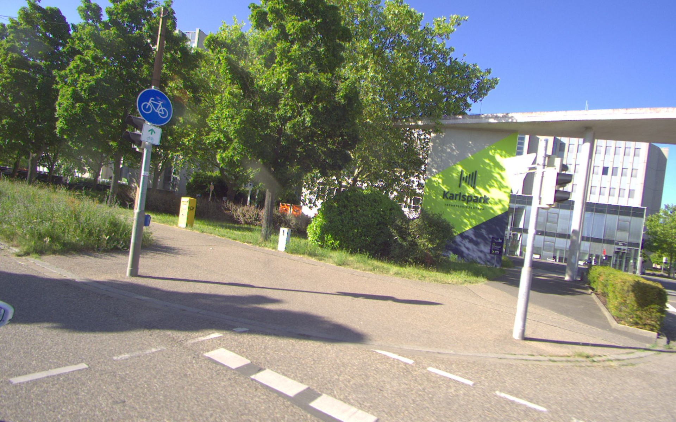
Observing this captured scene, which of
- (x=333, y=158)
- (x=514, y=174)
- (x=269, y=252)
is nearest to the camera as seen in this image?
(x=514, y=174)

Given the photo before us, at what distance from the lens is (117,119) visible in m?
18.0

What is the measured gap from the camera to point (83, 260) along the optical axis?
678 centimetres

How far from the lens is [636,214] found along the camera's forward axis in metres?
42.4

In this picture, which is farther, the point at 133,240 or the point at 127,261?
the point at 133,240

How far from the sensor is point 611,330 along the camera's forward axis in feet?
25.4

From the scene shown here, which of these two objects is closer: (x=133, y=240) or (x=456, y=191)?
(x=133, y=240)

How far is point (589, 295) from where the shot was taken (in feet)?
42.8

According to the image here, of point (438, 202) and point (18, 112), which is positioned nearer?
point (438, 202)

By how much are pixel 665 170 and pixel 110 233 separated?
106 m

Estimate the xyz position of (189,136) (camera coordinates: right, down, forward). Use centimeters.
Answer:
(-1170, -635, 2716)

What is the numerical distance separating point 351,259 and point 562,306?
6418 mm

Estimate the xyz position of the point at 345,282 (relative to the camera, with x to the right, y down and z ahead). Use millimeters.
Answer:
(153, 1423, 8317)

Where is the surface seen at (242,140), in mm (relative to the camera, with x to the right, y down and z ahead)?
(-3104, -2438, 11066)

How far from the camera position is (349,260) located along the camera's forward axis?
11.0 metres

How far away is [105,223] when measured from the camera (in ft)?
27.2

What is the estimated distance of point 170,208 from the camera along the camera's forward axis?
91.2 ft

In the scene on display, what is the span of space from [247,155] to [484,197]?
14.5 m

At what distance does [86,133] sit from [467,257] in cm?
2115

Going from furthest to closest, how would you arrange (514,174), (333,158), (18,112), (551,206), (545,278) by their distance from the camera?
(18,112), (545,278), (333,158), (514,174), (551,206)

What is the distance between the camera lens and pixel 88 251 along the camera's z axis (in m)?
7.46

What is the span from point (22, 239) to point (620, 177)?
9769 centimetres

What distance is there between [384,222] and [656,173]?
9586 centimetres
